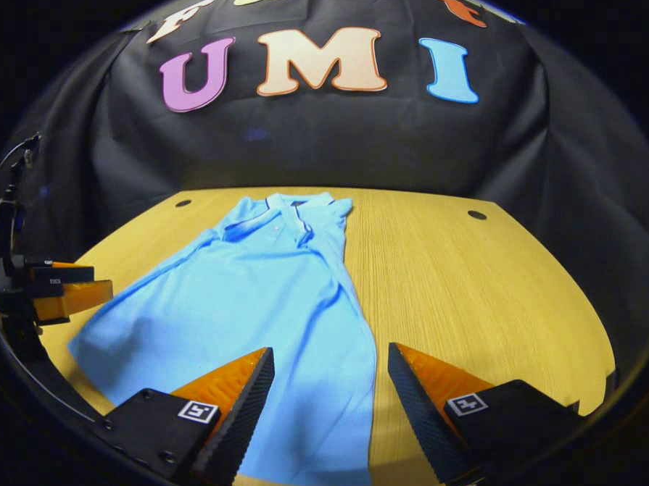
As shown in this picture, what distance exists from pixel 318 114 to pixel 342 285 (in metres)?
0.518

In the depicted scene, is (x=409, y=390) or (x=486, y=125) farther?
(x=486, y=125)

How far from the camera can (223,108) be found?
51.3 cm

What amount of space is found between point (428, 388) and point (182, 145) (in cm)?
81.1

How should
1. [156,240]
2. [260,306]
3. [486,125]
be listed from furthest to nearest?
[486,125] > [156,240] > [260,306]

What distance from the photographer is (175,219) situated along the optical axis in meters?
0.512

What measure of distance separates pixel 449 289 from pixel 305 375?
227mm

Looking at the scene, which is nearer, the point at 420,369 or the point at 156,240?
the point at 420,369

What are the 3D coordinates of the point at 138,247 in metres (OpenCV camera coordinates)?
(-0.421, 0.005, 0.398)

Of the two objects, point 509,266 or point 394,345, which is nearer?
point 394,345

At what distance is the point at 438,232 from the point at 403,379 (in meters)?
0.388

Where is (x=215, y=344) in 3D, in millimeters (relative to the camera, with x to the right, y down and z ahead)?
(-124, 127, 216)

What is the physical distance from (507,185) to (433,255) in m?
0.578

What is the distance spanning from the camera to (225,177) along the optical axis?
665 mm

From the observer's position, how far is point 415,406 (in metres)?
0.076

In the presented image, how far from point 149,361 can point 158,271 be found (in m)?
0.188

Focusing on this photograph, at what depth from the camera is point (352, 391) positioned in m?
0.171

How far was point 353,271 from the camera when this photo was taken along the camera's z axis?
326mm

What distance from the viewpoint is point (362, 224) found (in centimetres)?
45.5

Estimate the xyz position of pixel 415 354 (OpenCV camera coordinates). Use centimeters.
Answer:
(5.4, 7.5, 11.6)

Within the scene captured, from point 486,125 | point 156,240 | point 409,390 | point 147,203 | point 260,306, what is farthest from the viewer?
point 147,203

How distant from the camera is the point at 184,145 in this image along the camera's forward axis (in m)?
0.565

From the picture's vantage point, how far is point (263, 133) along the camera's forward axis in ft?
1.885
